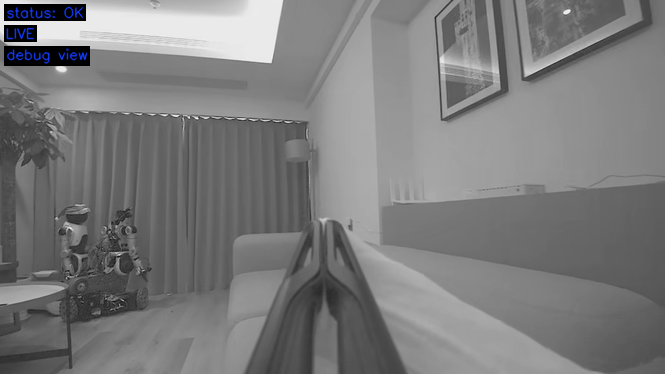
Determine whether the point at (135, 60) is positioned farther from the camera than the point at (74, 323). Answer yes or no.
Yes.

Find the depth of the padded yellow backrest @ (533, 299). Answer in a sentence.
Along the camera's viewing axis, the padded yellow backrest @ (533, 299) is 59 centimeters out.

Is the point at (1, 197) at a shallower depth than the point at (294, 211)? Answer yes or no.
Yes.

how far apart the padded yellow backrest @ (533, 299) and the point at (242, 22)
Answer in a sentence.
The actual distance between the padded yellow backrest @ (533, 299) and the point at (242, 22) is close to 284 centimeters.

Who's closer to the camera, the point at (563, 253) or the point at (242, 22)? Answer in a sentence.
Between the point at (242, 22) and the point at (563, 253), the nearer to the camera turns out to be the point at (563, 253).

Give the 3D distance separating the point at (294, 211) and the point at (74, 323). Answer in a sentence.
Measured in 3D, the distance from the point at (294, 211) to the point at (74, 323) is 236 centimeters.

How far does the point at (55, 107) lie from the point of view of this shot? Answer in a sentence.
The distance from the camera to the point at (55, 107) is 297 centimeters.

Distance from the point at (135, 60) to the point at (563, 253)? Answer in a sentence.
The distance of the point at (563, 253) from the point at (135, 60) is about 350 centimeters.

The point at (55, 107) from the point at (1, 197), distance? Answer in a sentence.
The vector from the point at (55, 107) to the point at (1, 197) has a length of 125 centimeters.

